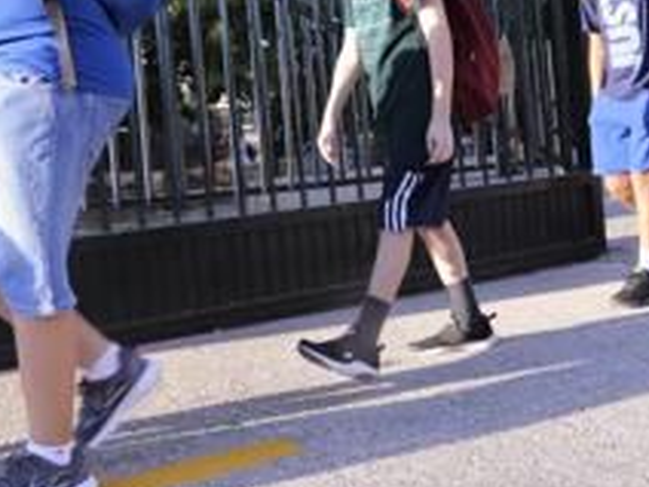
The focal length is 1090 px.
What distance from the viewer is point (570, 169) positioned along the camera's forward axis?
6.12 meters

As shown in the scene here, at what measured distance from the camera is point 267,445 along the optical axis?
3.14 m

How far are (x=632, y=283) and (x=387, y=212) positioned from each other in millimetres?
1452

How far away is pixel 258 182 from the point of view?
6.12 metres

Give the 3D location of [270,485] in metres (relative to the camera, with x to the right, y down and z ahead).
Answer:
(-0.13, 0.59, 2.78)

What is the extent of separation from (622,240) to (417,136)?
3806 millimetres

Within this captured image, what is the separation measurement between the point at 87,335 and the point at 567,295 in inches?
105

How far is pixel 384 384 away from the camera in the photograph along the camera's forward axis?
3.71 meters

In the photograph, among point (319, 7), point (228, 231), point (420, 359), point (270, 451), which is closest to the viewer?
point (270, 451)

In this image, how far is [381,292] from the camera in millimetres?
3724

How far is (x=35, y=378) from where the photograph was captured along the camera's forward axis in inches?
105

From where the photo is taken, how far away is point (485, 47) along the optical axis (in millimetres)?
3882

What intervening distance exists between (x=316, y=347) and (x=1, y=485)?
1.28 m

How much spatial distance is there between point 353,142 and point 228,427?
278 centimetres

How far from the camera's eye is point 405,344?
4.30 metres

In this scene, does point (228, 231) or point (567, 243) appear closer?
point (228, 231)

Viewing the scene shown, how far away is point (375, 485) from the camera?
2696 millimetres

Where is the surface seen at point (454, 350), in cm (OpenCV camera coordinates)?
(49, 39, 409)

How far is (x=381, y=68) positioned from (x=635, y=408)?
145 centimetres

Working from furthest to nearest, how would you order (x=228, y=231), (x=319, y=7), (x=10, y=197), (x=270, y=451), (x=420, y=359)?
(x=319, y=7) → (x=228, y=231) → (x=420, y=359) → (x=270, y=451) → (x=10, y=197)

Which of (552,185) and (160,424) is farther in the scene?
(552,185)

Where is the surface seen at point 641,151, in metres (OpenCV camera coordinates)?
(1.38, -0.40, 4.62)

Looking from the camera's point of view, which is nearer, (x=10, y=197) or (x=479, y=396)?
(x=10, y=197)
